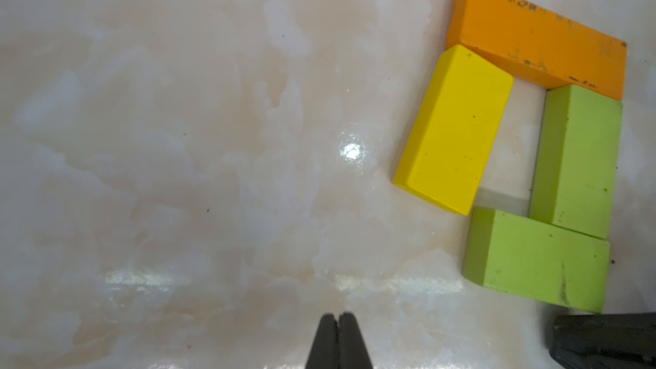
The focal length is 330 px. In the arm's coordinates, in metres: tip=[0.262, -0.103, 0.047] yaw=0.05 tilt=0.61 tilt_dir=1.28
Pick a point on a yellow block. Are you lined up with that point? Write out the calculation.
Yellow block: pixel (445, 157)
Spot straight below the gripper: (318, 292)
Offset right in the picture ≈ 0.047 m
Offset up in the picture ≈ 0.049 m
Picture right, in the arm's axes = (cos(yaw), sin(yaw)) = (cos(0.05), sin(0.05)) = (0.999, 0.050)
Picture up, in the arm's axes = (-sin(yaw), cos(yaw)) = (-0.050, 0.999)
Move = offset right × picture right + offset up × picture up = 0.047 × (0.999, 0.050) + 0.049 × (-0.050, 0.999) = (0.045, 0.051) m
Target = tip + move = (0.262, -0.103) + (0.045, 0.051) = (0.307, -0.052) m
Distance to move = √(0.045² + 0.051²) = 0.068 m
Lined up (within 0.02 m)? 0.068 ≥ 0.02, so no
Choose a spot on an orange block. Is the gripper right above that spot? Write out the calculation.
Orange block: pixel (534, 43)
Spot straight below the gripper: (318, 292)
Offset right in the picture ≈ 0.094 m
Offset up in the picture ≈ 0.096 m
Picture right, in the arm's axes = (cos(yaw), sin(yaw)) = (cos(0.05), sin(0.05)) = (0.999, 0.050)
Picture up, in the arm's axes = (-sin(yaw), cos(yaw)) = (-0.050, 0.999)
Move = offset right × picture right + offset up × picture up = 0.094 × (0.999, 0.050) + 0.096 × (-0.050, 0.999) = (0.089, 0.101) m
Target = tip + move = (0.262, -0.103) + (0.089, 0.101) = (0.351, -0.002) m
Distance to move = √(0.089² + 0.101²) = 0.135 m
Lined up (within 0.02 m)? 0.135 ≥ 0.02, so no
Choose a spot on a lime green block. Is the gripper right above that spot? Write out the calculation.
Lime green block: pixel (528, 258)
Spot straight below the gripper: (318, 292)
Offset right in the picture ≈ 0.085 m
Offset up in the picture ≈ 0.011 m
Picture right, in the arm's axes = (cos(yaw), sin(yaw)) = (cos(0.05), sin(0.05)) = (0.999, 0.050)
Picture up, in the arm's axes = (-sin(yaw), cos(yaw)) = (-0.050, 0.999)
Move = offset right × picture right + offset up × picture up = 0.085 × (0.999, 0.050) + 0.011 × (-0.050, 0.999) = (0.084, 0.015) m
Target = tip + move = (0.262, -0.103) + (0.084, 0.015) = (0.346, -0.088) m
Distance to move = √(0.084² + 0.015²) = 0.085 m
Lined up (within 0.02 m)? 0.085 ≥ 0.02, so no
